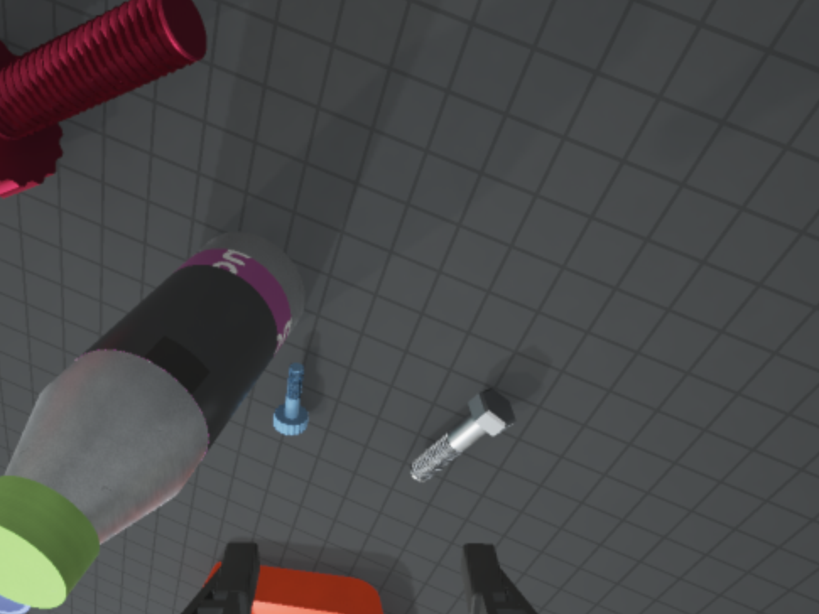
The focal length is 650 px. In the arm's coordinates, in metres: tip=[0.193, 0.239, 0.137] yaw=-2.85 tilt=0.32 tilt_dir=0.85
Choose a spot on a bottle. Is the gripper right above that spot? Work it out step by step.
Bottle: pixel (129, 420)
Going straight down, the gripper lands at: (436, 341)
Offset right in the image ≈ -0.060 m
Offset up in the image ≈ 0.027 m, after correcting for the viewing angle (in raw pixels, the point is below the landing spot)
Image right, in the arm's axes = (cos(yaw), sin(yaw)) = (cos(-2.85), sin(-2.85)) = (-0.958, -0.287)
Image up, in the arm's axes = (-sin(yaw), cos(yaw)) = (0.287, -0.958)
Move = offset right · image right + offset up · image up = -0.060 · (-0.958, -0.287) + 0.027 · (0.287, -0.958) = (0.065, -0.009) m
Target = tip + move = (0.193, 0.239) + (0.065, -0.009) = (0.258, 0.230) m
Length of the move = √(0.065² + (-0.009)²) = 0.066 m
Lined up (within 0.02 m)? 0.066 ≥ 0.02, so no
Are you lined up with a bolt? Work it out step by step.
Bolt: pixel (465, 432)
Going straight down, the gripper lands at: (436, 341)
Offset right in the image ≈ 0.016 m
Offset up in the image ≈ -0.031 m
Image right, in the arm's axes = (cos(yaw), sin(yaw)) = (cos(-2.85), sin(-2.85)) = (-0.958, -0.287)
Image up, in the arm's axes = (-sin(yaw), cos(yaw)) = (0.287, -0.958)
Move = offset right · image right + offset up · image up = 0.016 · (-0.958, -0.287) + (-0.031) · (0.287, -0.958) = (-0.024, 0.025) m
Target = tip + move = (0.193, 0.239) + (-0.024, 0.025) = (0.169, 0.264) m
Length of the move = √((-0.024)² + 0.025²) = 0.035 m
Lined up (within 0.02 m)? 0.035 ≥ 0.02, so no
